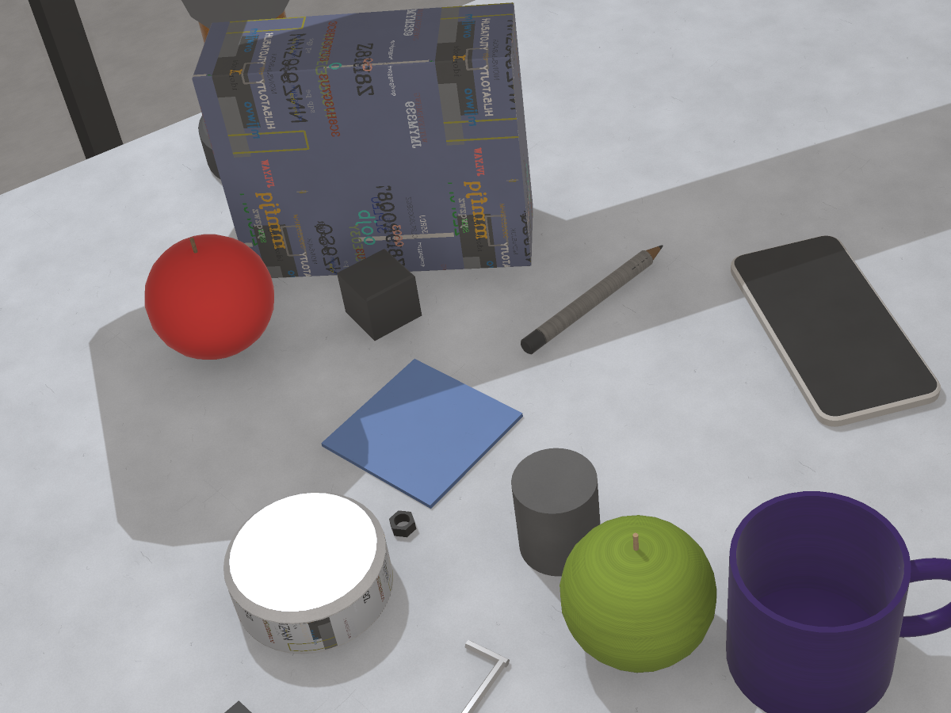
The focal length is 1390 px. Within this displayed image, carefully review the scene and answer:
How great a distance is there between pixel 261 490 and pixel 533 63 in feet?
1.50

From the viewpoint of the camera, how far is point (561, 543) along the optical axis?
712 mm

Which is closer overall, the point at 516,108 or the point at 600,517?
the point at 600,517

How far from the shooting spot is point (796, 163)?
964 millimetres

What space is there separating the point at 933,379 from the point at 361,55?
0.38 meters

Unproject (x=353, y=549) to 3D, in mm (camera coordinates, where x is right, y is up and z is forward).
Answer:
(-63, -99, 714)

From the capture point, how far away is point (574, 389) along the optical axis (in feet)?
2.72

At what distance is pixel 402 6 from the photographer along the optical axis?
282.4 centimetres

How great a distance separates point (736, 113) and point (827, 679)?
0.51m

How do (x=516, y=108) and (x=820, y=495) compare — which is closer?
(x=820, y=495)

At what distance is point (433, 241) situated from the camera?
2.961 ft

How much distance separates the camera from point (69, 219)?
3.297ft

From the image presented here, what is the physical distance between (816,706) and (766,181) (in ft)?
1.38

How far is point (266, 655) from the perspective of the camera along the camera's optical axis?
2.343 ft

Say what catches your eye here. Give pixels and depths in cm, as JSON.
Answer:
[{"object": "box", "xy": [372, 138], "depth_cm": 84.8}, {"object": "marker", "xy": [588, 300], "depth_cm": 86.9}]

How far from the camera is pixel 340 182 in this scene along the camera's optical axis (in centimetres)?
87.3

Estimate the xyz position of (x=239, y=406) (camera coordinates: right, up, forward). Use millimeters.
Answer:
(-144, -30, 848)

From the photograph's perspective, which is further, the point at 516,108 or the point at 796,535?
the point at 516,108
